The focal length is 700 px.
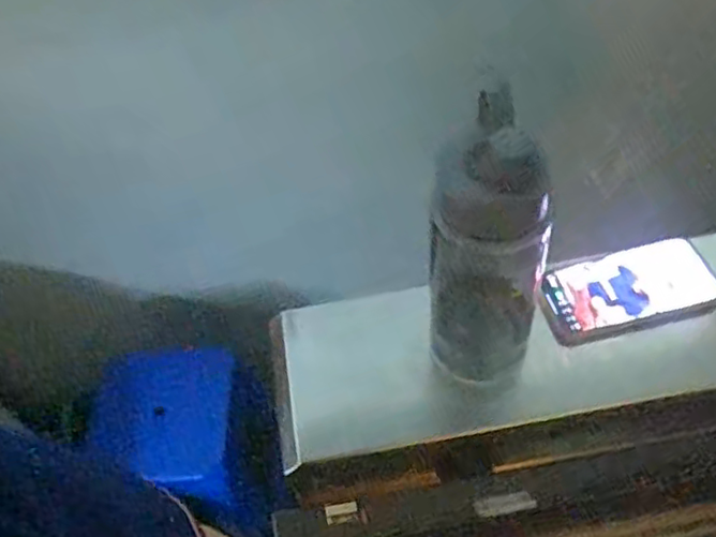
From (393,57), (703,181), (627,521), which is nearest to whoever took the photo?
(393,57)

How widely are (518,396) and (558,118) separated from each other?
0.281 metres

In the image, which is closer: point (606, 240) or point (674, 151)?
point (674, 151)

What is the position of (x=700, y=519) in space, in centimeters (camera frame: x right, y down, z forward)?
(29.6, 21.7, 60.4)

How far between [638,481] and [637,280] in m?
0.195

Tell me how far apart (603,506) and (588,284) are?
20.8 centimetres

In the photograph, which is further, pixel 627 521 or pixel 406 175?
pixel 627 521

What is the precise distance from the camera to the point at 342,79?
373 millimetres

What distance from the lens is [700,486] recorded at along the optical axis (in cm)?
61.5

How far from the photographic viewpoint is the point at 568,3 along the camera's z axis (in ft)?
1.416

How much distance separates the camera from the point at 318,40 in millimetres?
314

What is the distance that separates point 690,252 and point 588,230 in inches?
4.76

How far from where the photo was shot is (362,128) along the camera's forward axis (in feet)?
1.457

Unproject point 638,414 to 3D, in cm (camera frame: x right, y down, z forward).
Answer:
(24.8, 12.9, 61.9)

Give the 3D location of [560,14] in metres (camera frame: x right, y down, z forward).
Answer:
(0.125, -0.158, 0.435)

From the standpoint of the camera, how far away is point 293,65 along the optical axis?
0.338 m

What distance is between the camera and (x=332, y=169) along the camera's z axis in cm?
48.9

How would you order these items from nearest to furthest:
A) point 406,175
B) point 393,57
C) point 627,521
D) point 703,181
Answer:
point 393,57, point 406,175, point 627,521, point 703,181

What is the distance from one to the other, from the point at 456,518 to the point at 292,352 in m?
0.216

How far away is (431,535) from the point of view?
613 mm

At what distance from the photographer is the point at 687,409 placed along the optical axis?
0.627 metres

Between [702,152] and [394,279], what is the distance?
0.305 metres

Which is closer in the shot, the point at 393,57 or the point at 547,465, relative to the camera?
the point at 393,57
